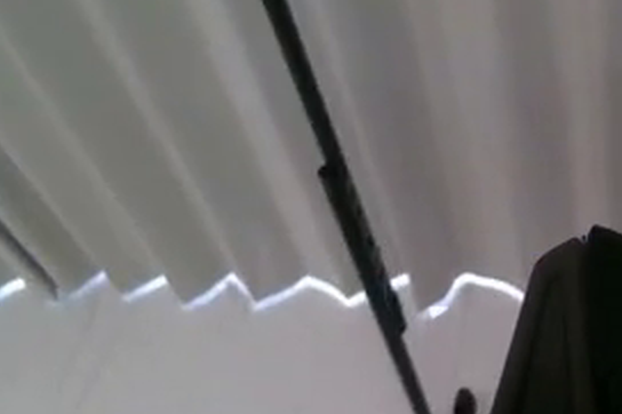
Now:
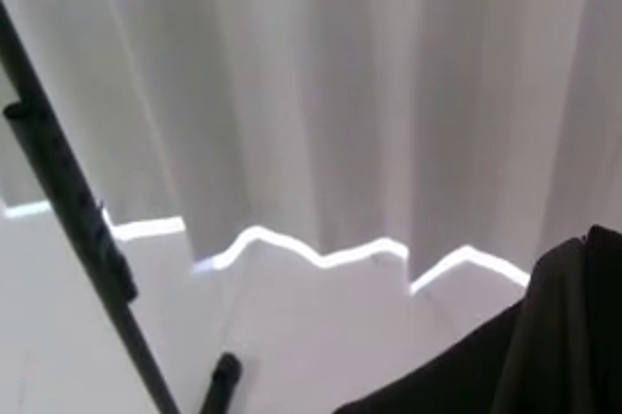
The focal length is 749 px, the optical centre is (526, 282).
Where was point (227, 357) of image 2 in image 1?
[463, 393]
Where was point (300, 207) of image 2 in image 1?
[504, 250]
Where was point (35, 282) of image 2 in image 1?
[292, 348]
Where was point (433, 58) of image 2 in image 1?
[614, 88]
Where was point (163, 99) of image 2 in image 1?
[382, 170]
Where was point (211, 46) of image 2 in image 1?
[420, 116]
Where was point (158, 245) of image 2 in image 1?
hidden
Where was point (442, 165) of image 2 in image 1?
out of view
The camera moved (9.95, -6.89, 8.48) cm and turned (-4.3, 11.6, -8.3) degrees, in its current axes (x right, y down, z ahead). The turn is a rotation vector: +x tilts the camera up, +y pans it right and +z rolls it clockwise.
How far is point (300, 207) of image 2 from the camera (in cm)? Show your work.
In image 1: (504, 250)
Lens distortion: small
With the camera's turn undone = (504, 250) rotated by (4.3, -11.6, 8.3) degrees = (358, 178)
Parallax in x = 358 - 300 = 58 px
Pixels from centre = 358 - 526 = -168 px
Depth = (focal length · move right - pixels from centre · move ahead) / parallax = (749 · 9.95 - (-168) · 8.48) / 58 = (7452.55 - (-1424.64)) / 58 = 8877.19 / 58 = 153.1 cm
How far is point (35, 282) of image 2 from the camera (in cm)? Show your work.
In image 1: (292, 348)
Lens distortion: too large to triangulate
Depth by eye ≈ 136.7 cm
